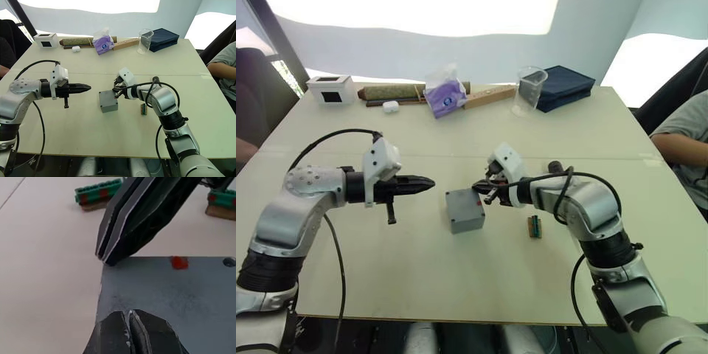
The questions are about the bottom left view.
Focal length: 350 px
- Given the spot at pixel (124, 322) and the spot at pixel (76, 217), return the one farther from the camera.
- The spot at pixel (76, 217).
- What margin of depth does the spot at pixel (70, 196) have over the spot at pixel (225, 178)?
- 14.0 centimetres.
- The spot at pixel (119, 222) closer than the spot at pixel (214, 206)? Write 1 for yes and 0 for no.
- 1
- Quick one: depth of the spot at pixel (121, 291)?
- 17.0 centimetres.
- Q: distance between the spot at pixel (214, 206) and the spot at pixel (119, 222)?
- 14.3 centimetres.
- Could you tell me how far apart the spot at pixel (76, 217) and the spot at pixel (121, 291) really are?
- 15.6 centimetres.
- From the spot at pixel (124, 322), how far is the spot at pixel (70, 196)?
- 26.5 centimetres.
